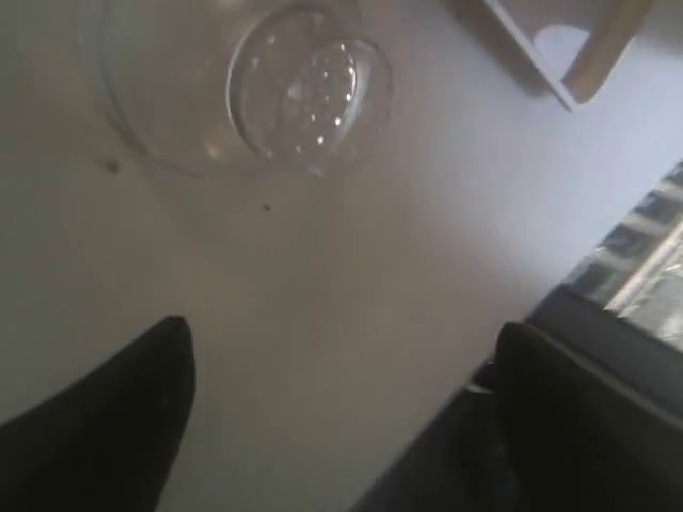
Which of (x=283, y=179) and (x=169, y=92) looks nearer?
(x=169, y=92)

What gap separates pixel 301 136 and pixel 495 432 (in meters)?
0.46

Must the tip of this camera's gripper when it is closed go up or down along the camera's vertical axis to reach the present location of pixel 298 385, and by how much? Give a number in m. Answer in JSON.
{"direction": "down", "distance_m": 0.058}

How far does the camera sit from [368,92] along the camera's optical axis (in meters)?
0.25

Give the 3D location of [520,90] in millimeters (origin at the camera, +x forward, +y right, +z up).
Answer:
(335, 114, 90)

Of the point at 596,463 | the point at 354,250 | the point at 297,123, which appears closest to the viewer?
the point at 596,463

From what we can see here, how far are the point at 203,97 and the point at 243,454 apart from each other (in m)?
0.21

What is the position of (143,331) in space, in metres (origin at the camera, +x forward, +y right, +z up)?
(0.229, -0.085, -0.043)

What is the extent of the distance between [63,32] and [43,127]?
0.03m

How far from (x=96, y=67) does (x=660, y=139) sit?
1.780 ft

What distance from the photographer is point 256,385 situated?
0.29m

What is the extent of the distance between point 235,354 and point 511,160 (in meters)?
0.23

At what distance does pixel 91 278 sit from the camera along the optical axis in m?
0.20

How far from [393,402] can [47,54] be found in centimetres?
33.2

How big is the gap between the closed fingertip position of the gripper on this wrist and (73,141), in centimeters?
12.6

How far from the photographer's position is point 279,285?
27.0 cm

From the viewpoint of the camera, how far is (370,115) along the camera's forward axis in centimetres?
26.0

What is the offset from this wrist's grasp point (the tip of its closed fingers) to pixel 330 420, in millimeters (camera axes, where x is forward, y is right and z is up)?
(238, -8, -94)

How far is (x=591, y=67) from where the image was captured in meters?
0.37

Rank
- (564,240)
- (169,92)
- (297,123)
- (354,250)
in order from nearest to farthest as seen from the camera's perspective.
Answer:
(169,92)
(297,123)
(354,250)
(564,240)

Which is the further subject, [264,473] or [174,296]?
[264,473]

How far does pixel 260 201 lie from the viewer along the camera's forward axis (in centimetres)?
23.9

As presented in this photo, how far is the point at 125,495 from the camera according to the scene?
0.09 meters

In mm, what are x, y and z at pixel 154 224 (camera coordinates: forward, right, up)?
(211, -74, 3)

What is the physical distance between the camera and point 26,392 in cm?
20.6

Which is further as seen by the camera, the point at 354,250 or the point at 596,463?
the point at 354,250

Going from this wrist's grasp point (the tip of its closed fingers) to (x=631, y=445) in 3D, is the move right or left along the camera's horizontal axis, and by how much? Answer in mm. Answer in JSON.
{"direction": "right", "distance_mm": 38}
